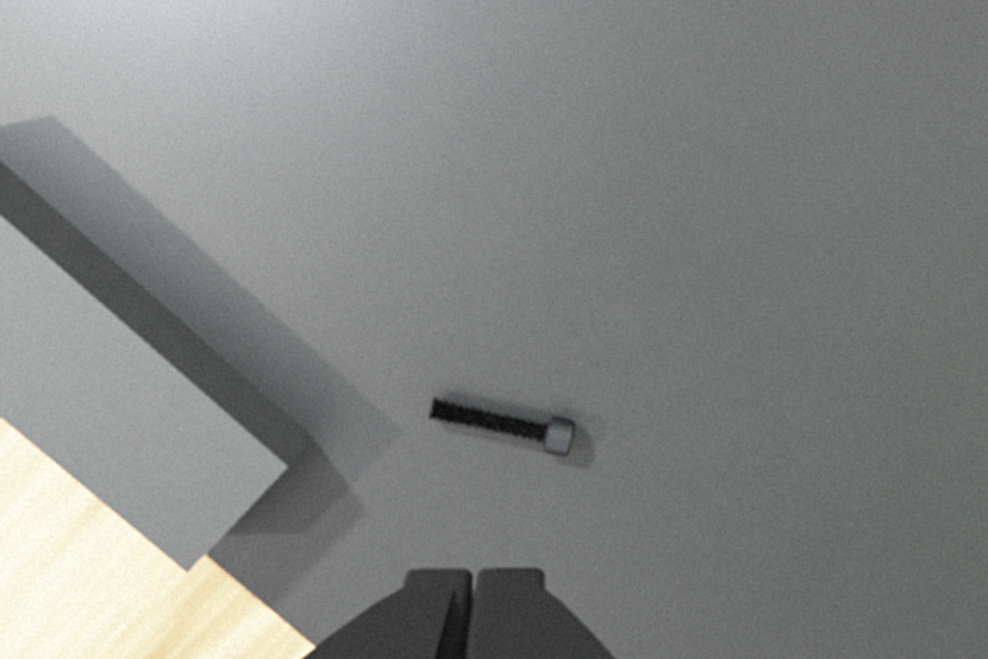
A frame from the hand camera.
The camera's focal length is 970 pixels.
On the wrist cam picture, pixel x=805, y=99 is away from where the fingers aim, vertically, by 8.5 cm up.
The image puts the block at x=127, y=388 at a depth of 28.6 cm.
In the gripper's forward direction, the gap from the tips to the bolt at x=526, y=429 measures 15.9 cm.
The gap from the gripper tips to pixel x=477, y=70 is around 19.3 cm.
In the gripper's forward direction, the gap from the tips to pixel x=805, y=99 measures 16.7 cm.
